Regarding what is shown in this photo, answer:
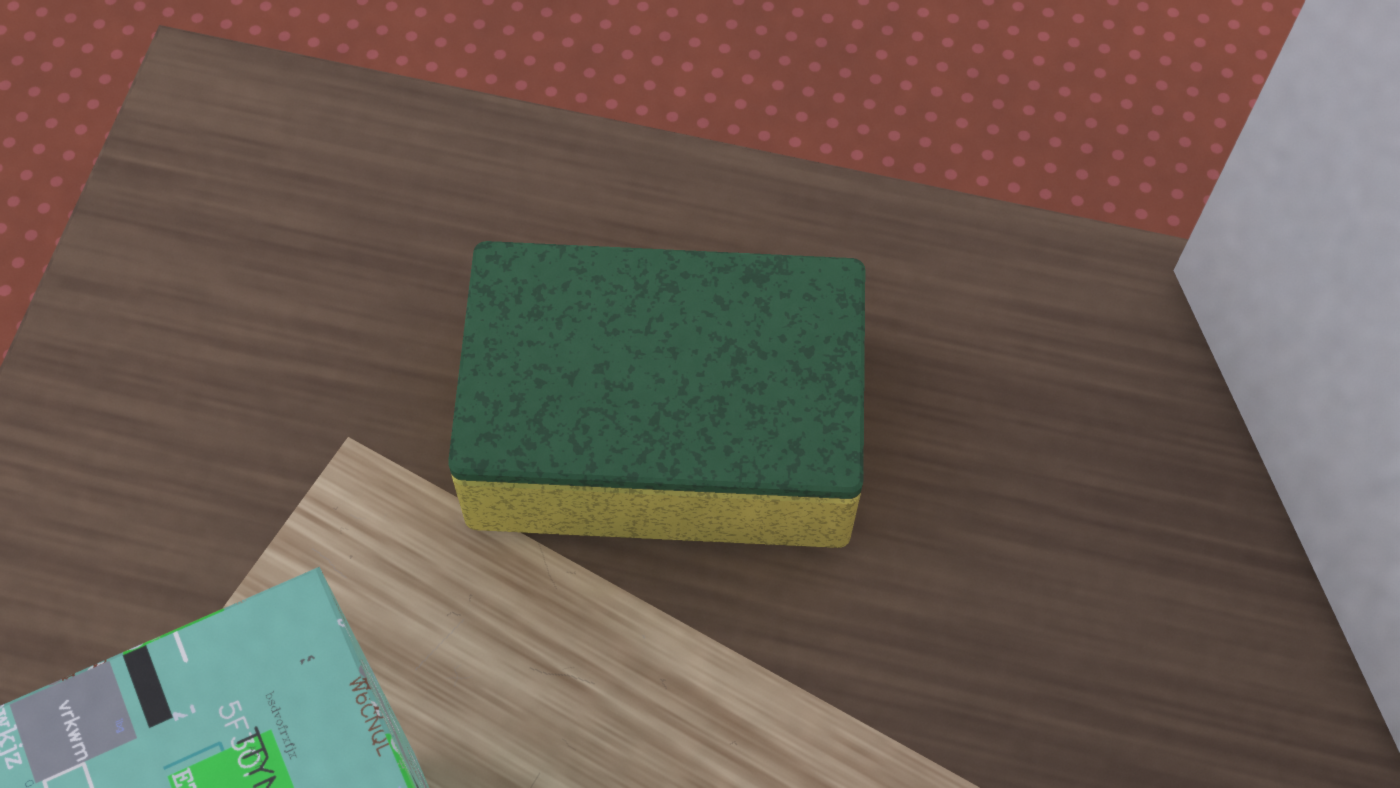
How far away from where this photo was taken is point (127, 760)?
1.003 ft

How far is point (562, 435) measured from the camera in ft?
1.422

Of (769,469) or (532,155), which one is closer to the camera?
(769,469)

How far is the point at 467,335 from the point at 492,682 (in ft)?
0.282

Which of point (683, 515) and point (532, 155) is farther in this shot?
point (532, 155)

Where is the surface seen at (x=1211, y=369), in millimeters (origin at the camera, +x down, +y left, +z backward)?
(-7, -138, -488)

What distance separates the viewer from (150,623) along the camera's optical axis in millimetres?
453

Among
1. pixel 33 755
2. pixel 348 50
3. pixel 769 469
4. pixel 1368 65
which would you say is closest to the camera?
pixel 33 755

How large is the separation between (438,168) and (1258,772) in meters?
0.272

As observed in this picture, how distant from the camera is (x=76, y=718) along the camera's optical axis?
309 mm

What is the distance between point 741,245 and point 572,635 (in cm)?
12.2

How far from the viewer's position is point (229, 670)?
1.027ft

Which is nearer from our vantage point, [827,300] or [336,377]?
[827,300]

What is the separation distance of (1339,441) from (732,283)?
0.151 metres

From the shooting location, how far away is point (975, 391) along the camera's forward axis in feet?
1.588

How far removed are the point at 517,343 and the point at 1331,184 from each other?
193 millimetres

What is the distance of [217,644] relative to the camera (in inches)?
12.40

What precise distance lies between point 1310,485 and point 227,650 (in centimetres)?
27.1

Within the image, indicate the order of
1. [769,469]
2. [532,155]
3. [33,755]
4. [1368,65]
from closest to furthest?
1. [33,755]
2. [1368,65]
3. [769,469]
4. [532,155]

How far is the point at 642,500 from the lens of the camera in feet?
1.441

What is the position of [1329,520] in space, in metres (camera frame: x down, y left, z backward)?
(0.031, -0.155, -0.443)

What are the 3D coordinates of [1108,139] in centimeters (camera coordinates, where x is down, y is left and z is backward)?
(-23.1, -37.0, -163.6)

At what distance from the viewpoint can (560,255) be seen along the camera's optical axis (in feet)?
1.494
